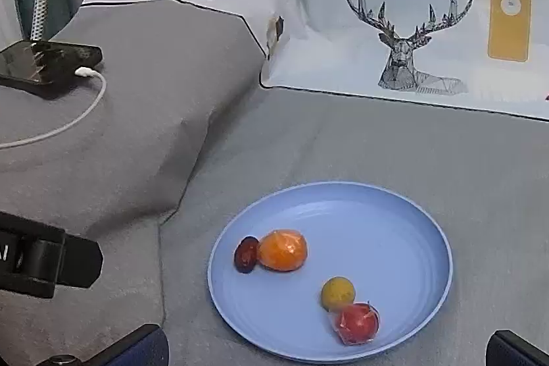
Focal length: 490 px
Suppose a robot must pull the phone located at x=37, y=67, not push it, so it ends up further off-centre in the image. Which side of the phone should the gripper hold, right or left? Format: JSON
Answer: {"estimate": "left"}
From the camera's view, which side of the phone should I push, left or right, to slide it away from the red fruit located at x=356, y=322? Format: JSON
Answer: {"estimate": "right"}
